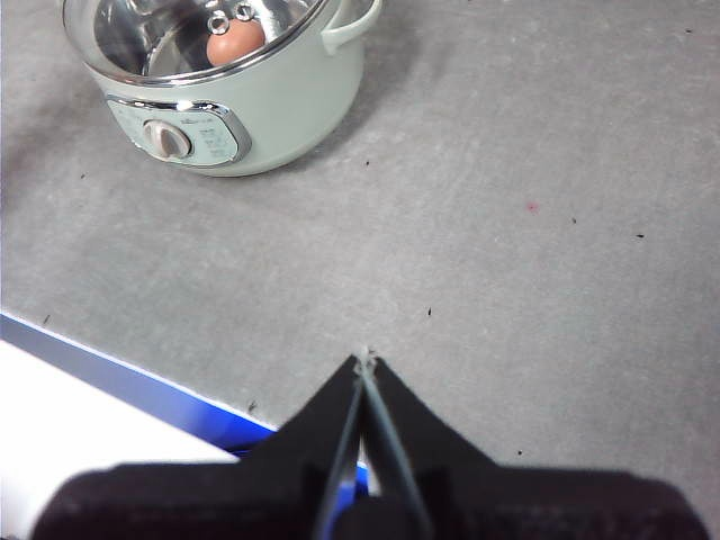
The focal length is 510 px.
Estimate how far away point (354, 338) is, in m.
0.41
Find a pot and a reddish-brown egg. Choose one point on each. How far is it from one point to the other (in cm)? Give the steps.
Pot: pixel (226, 107), depth ~ 39.8 cm
Reddish-brown egg: pixel (234, 43), depth ~ 46.6 cm
Offset across the image ~ 8.1 cm
Depth offset = 46.6 - 39.8 = 6.8 cm
Distance = sqrt(offset across the image**2 + depth offset**2) = sqrt(8.1**2 + 6.8**2) = 10.6 cm
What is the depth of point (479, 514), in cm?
5.3
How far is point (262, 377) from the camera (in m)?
0.41
